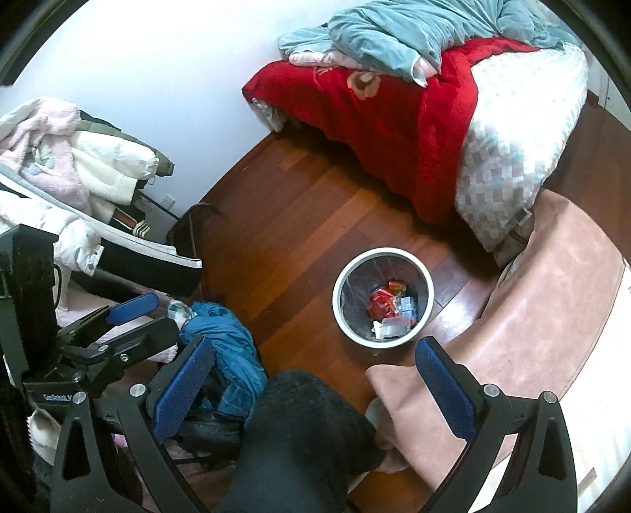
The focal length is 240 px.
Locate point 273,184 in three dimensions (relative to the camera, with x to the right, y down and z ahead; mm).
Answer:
(-218, -462, 1280)

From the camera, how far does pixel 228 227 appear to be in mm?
1309

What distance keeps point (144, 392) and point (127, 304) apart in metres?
0.157

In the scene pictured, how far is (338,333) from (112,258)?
2.615ft

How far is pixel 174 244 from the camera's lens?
1331 mm

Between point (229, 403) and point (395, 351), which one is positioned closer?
point (229, 403)

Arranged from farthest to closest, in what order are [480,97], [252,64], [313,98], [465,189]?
[252,64] → [313,98] → [465,189] → [480,97]

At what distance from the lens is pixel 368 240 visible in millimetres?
908

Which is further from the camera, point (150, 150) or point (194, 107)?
point (194, 107)

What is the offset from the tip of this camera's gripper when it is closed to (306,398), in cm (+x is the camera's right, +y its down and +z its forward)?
(-1.2, 18.4, 24.1)

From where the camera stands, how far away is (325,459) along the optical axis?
0.995 feet

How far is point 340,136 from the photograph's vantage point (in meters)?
0.884

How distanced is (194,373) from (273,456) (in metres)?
0.324

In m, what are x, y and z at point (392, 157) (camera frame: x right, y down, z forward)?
(0.246, -0.344, 0.675)

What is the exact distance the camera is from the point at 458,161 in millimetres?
471

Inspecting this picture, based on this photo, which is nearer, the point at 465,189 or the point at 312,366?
the point at 465,189

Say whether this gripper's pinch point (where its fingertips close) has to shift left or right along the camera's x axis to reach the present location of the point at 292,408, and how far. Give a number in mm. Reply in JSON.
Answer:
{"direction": "left", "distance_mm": 35}

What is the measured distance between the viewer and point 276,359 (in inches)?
34.77

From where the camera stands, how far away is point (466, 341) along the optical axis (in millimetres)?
315

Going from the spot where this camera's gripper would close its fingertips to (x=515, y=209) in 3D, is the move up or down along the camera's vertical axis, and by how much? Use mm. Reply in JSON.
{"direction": "up", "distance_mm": 165}

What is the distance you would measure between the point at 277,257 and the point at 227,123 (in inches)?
37.11

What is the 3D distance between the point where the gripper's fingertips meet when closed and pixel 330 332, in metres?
0.732

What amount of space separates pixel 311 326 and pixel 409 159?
2.132 feet

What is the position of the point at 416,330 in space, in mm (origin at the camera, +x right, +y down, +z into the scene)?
(218, 132, 473)

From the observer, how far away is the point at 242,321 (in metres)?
1.019

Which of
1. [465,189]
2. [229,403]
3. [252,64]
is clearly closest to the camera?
[465,189]

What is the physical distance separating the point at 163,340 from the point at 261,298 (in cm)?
92.7
